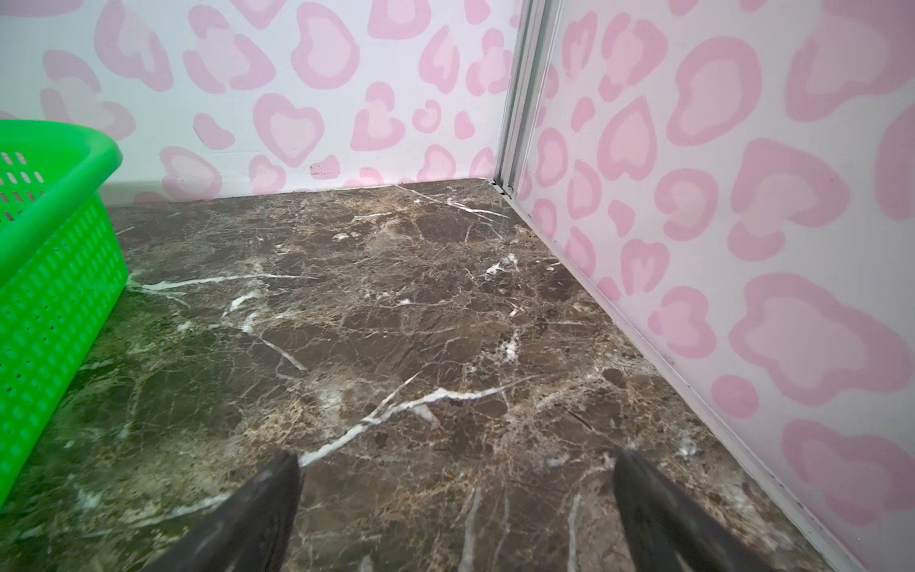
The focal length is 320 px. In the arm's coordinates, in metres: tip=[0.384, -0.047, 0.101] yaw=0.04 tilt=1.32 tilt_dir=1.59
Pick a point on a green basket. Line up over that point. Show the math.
Green basket: at (87, 279)
Spot straight below the gripper: (439, 554)
Error right in the image ≈ -0.235 m
Error up in the image ≈ 0.127 m
Image right, in the arm's axes = (cos(yaw), sin(yaw)) = (cos(0.04), sin(0.04)) = (0.999, 0.040)
Image up, in the arm's axes = (-sin(yaw), cos(yaw)) = (-0.040, 0.999)
Move = error right × image right + error up × image up = -0.235 × (0.999, 0.040) + 0.127 × (-0.040, 0.999) = (-0.240, 0.117) m
Target = tip + move = (0.384, -0.047) + (-0.240, 0.117) = (0.144, 0.070) m
Distance to move = √((-0.240)² + 0.117²) = 0.267 m
Lined up to begin with (within 0.02 m)? 0.267 ≥ 0.02, so no
